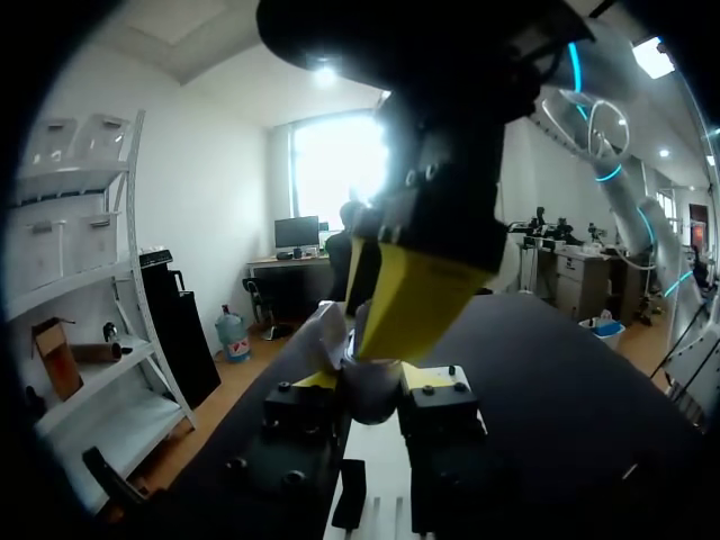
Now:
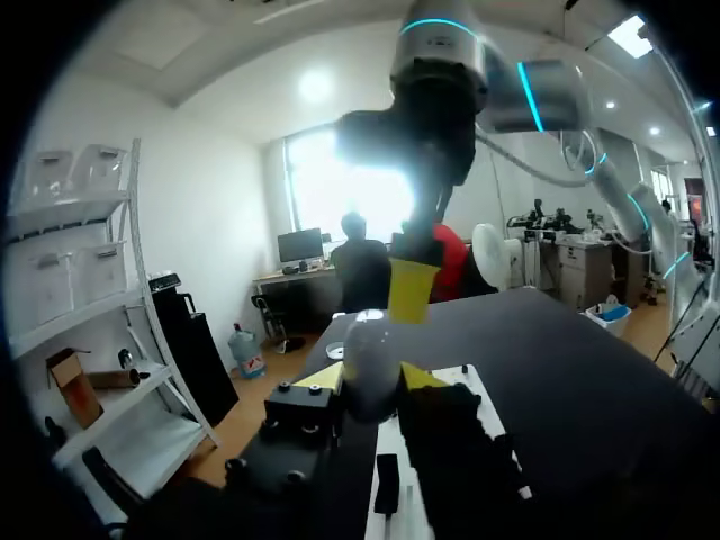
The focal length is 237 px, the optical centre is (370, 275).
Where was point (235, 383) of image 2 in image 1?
[219, 365]
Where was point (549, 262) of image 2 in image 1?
[546, 272]
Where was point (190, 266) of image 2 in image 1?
[185, 244]
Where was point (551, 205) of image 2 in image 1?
[553, 214]
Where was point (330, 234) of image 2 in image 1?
[328, 223]
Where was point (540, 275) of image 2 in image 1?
[536, 283]
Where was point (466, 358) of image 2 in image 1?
[455, 358]
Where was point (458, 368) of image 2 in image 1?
[444, 368]
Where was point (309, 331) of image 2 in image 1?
[298, 318]
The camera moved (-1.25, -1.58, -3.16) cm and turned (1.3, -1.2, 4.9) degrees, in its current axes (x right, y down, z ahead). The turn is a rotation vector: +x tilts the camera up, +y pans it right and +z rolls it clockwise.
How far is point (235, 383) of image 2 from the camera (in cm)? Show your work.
Same point in image 1: (219, 365)
Lens distortion: too large to triangulate
Depth by eye ~ 163.4 cm
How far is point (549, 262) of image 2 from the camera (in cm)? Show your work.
Same point in image 1: (546, 272)
Lens distortion: too large to triangulate
Depth by eye ~ 176.5 cm
